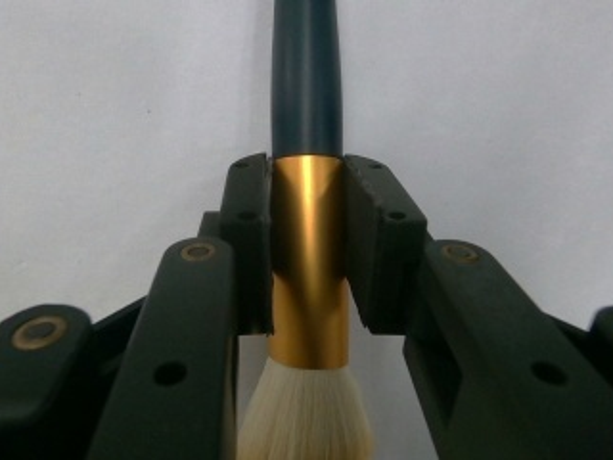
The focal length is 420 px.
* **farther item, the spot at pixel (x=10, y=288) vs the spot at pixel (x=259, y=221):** the spot at pixel (x=10, y=288)
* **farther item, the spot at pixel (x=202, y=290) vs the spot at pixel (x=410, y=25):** the spot at pixel (x=410, y=25)
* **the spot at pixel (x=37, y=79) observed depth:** 4.1 inches
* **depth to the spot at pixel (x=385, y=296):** 3.3 inches
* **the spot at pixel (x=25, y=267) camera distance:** 4.1 inches
